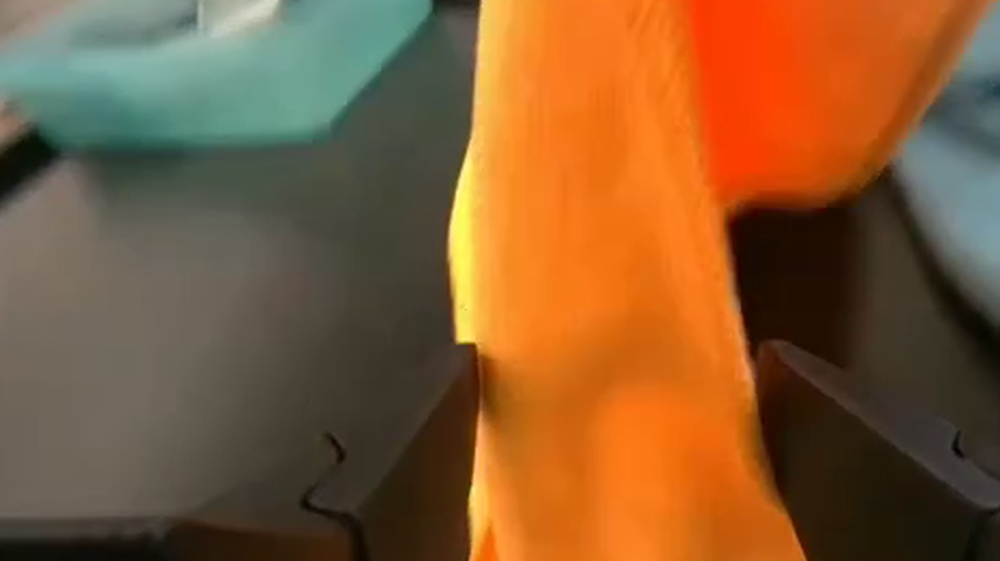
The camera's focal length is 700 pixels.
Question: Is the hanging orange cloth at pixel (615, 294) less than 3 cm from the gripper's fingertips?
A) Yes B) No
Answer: A

